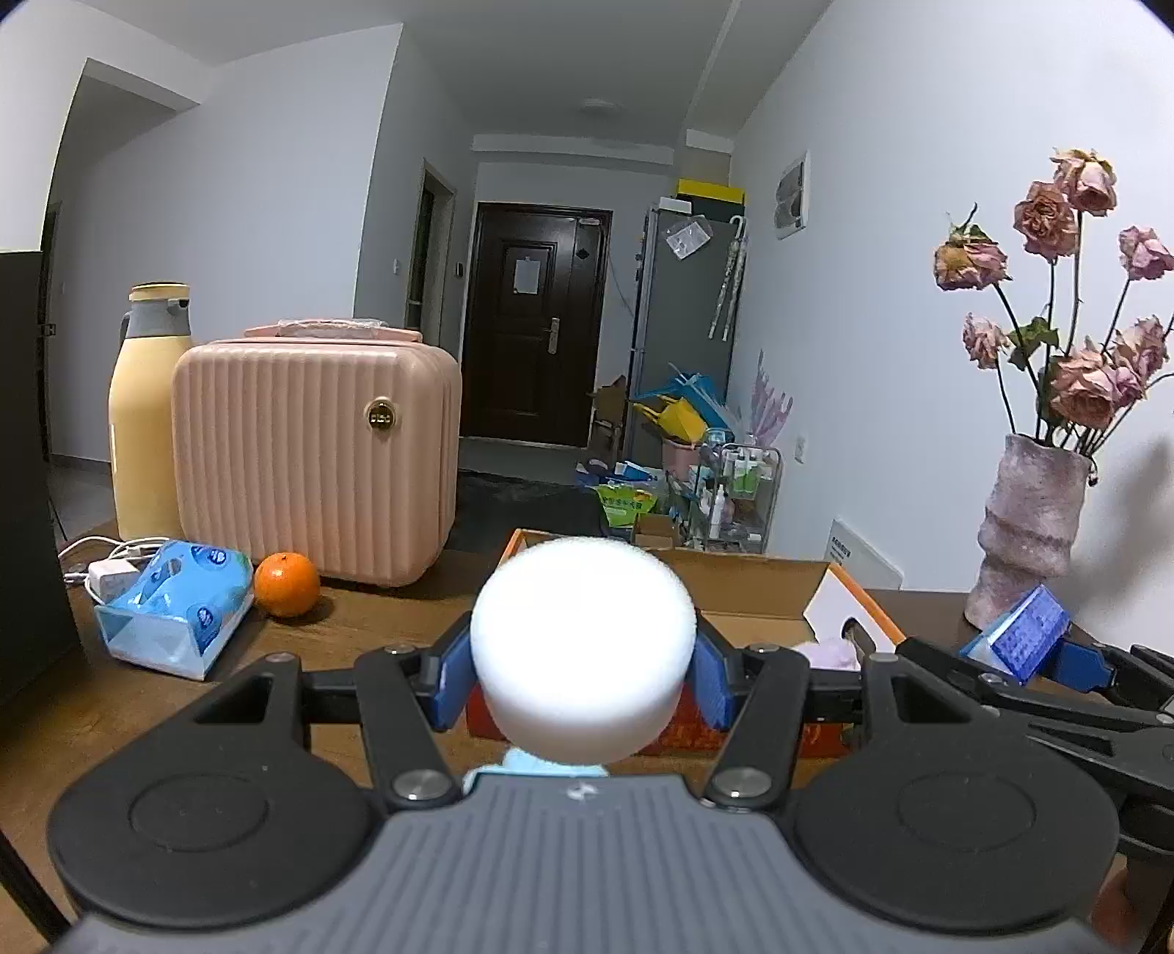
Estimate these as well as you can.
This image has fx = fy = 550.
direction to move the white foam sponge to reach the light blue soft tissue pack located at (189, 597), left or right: left
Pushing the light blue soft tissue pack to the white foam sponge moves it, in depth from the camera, closer
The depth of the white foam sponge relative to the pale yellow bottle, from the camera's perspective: closer.
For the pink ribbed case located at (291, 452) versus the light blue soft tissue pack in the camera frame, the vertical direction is up.
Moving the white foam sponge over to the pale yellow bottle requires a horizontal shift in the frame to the left.
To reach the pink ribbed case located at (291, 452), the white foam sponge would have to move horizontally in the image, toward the left.
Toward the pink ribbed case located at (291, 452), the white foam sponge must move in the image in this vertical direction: up.
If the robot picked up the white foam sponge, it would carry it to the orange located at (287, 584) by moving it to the left in the frame.
